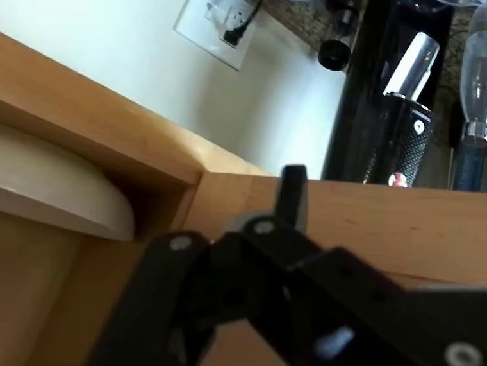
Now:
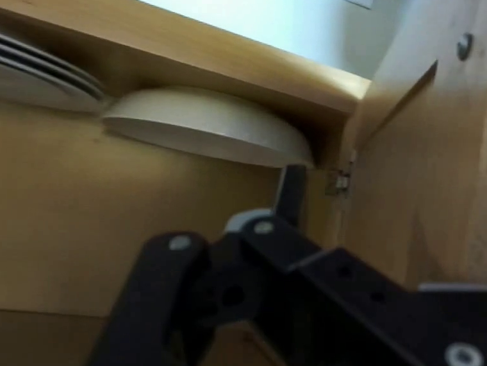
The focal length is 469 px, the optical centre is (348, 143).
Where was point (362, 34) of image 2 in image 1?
[225, 94]
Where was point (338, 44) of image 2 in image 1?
[194, 102]
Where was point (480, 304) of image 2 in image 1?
on the gripper
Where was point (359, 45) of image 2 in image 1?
[220, 105]
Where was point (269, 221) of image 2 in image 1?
on the gripper
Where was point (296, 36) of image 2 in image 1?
[148, 81]
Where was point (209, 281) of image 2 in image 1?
on the gripper
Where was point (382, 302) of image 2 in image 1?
on the gripper
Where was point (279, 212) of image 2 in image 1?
on the gripper
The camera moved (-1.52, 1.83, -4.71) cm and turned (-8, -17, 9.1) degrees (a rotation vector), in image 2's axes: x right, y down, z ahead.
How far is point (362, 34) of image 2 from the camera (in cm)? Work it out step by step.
In image 1: (225, 94)
Lens distortion: small
Without the rotation = (225, 94) rotated by (8, 17, -9.1) degrees = (354, 38)
Shift in x = 354 - 362 = -8 px, too small to triangulate
Depth by eye ≈ 89.2 cm
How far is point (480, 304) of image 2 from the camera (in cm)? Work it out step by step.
In image 1: it moves with the camera, so can't triangulate
Depth by eye ≈ 9.2 cm
